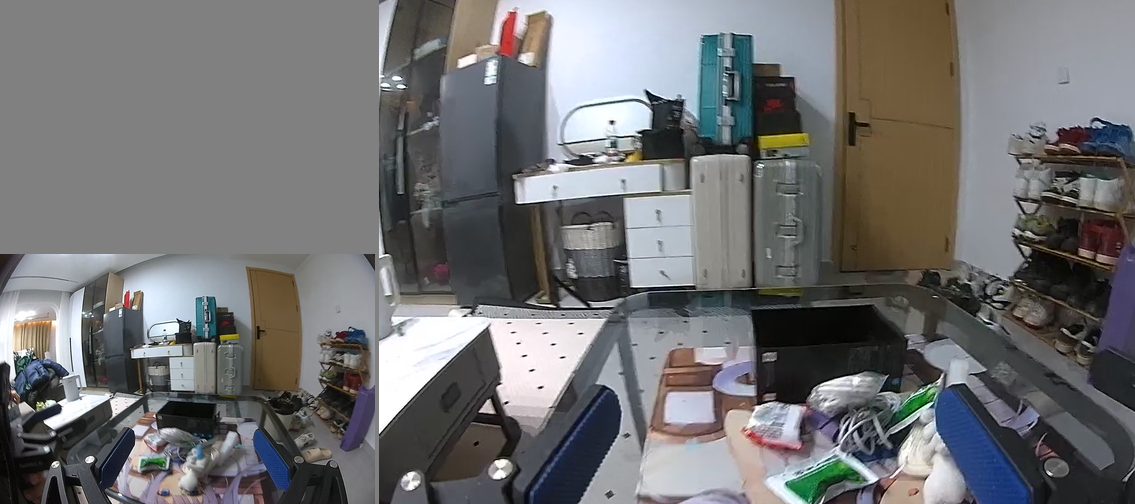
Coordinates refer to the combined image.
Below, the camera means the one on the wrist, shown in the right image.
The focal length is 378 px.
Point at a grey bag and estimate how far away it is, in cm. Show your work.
Position in the image: (846, 392)
Edge pixels: (808, 406), (886, 379)
Span in the image = √((886 − 808)² + (406 − 379)²) = 83 px
Physical span ≈ 7.3 cm
Depth = focal length × physical span ÷ span in the image = 378 × 7.3 ÷ 83 = 33.2 cm
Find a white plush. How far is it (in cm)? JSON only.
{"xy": [944, 486], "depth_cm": 24.6}
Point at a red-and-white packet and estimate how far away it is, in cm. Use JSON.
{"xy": [778, 422], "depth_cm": 33.4}
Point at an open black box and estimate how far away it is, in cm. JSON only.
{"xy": [825, 355], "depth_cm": 39.4}
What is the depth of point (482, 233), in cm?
157.3
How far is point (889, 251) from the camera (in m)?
2.492
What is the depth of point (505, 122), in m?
1.496
